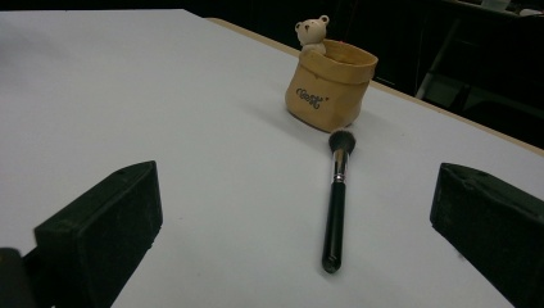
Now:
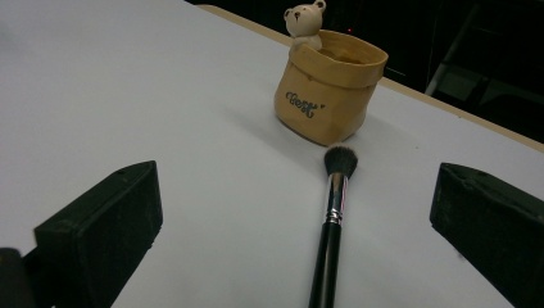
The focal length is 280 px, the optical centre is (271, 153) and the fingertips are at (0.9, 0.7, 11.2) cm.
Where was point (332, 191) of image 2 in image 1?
[337, 162]
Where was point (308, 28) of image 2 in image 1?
[315, 38]
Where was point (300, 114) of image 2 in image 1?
[309, 106]
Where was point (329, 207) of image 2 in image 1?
[334, 174]
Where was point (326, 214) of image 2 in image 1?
[332, 181]
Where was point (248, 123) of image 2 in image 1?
[264, 115]
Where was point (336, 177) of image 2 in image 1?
[340, 153]
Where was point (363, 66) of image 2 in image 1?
[359, 66]
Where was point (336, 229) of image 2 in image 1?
[342, 188]
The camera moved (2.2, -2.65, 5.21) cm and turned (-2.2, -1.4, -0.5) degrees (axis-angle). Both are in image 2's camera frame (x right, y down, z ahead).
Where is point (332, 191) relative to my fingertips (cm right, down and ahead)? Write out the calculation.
Same point in image 1: (337, 162)
Lens distortion: small
Without the rotation = (337, 162) rotated by (2.2, 1.4, 0.5) degrees = (344, 152)
Disparity in y = 152 - 191 = -39 px
Pixels from centre = 152 - 153 = -1 px
Depth = (focal length * move down - pixels from centre * move ahead) / disparity = (280 * (-2.65) - (-1) * 5.21) / (-39) = (-742 - (-5.21)) / (-39) = -736.79 / (-39) = 18.9 cm
Right of the camera = (x - centre x) * depth / focal length = (332 - 271) * 18.9 / 280 = 4.1 cm
Down from the camera = (y - centre y) * depth / focal length = (191 - 153) * 18.9 / 280 = 2.6 cm
Offset = (right, down, depth) - fingertips = (4.1, 2.6, 18.9) - (0.9, 0.7, 11.2) = (3.2, 1.9, 7.7) cm
Between the fingers? no
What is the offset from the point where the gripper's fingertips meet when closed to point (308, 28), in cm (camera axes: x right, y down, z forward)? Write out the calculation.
Same point in image 1: (315, 38)
Lens distortion: small
Without the rotation = (315, 38) rotated by (2.2, 1.4, 0.5) degrees = (324, 25)
Disparity in x = 324 - 308 = 16 px
Pixels from centre = 324 - 271 = 53 px
Depth = (focal length * move right - pixels from centre * move ahead) / disparity = (280 * 2.2 - 53 * 5.21) / 16 = (616 - 276.13) / 16 = 339.87 / 16 = 21.2 cm
Right of the camera = (x - centre x) * depth / focal length = (308 - 271) * 21.2 / 280 = 2.8 cm
Down from the camera = (y - centre y) * depth / focal length = (28 - 153) * 21.2 / 280 = -9.5 cm
Offset = (right, down, depth) - fingertips = (2.8, -9.5, 21.2) - (0.9, 0.7, 11.2) = (1.9, -10.2, 10.0) cm
Between the fingers? no
